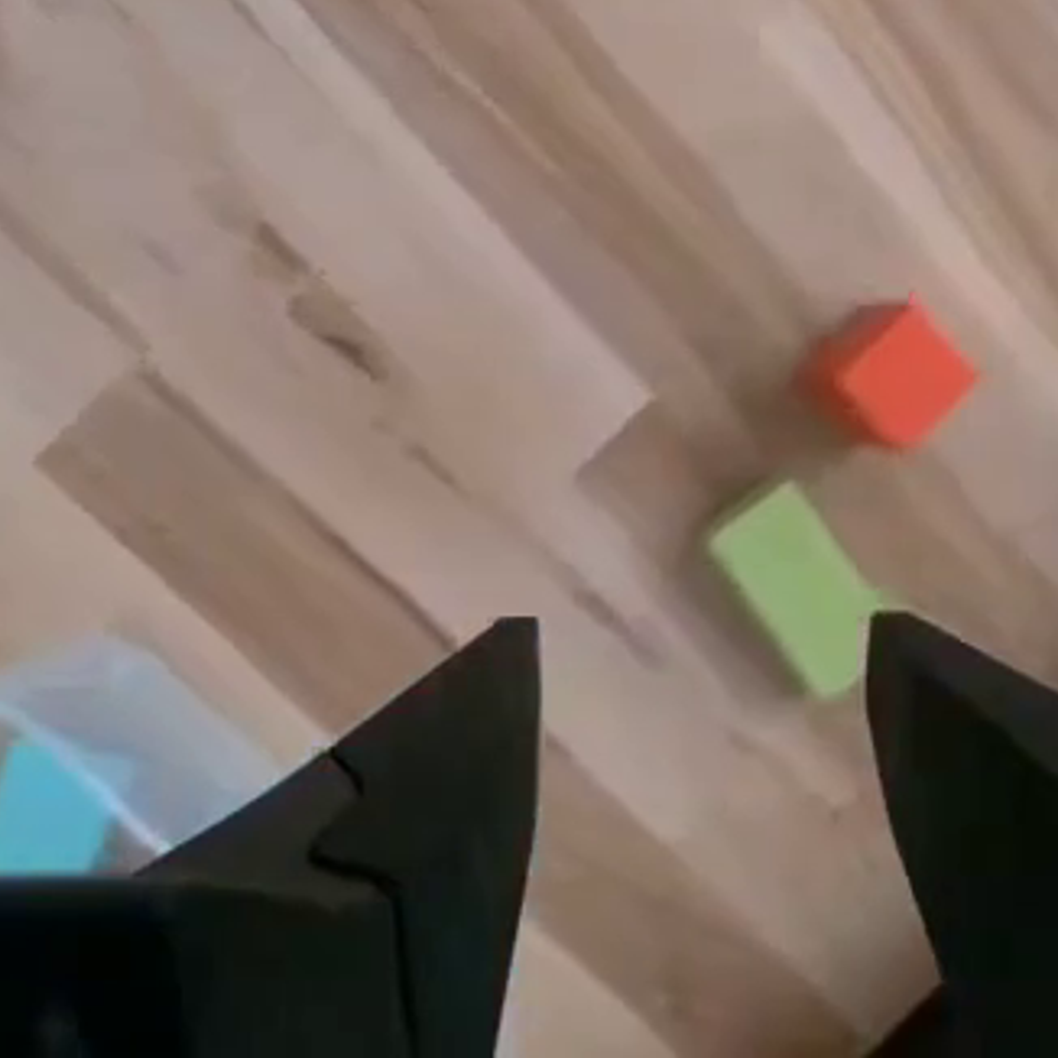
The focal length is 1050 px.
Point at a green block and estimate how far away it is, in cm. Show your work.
Position in the image: (793, 585)
Endpoints: (756, 624), (847, 557)
Span in pixels = √((847 − 756)² + (624 − 557)²) = 113 px
Actual span ≈ 3.2 cm
Depth = focal length × actual span / span in pixels = 1050 × 3.2 / 113 = 29.7 cm
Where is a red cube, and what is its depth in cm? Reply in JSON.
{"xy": [890, 374], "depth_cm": 27.7}
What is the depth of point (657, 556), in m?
0.30
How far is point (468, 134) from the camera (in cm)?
28.1
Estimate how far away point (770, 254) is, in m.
0.30
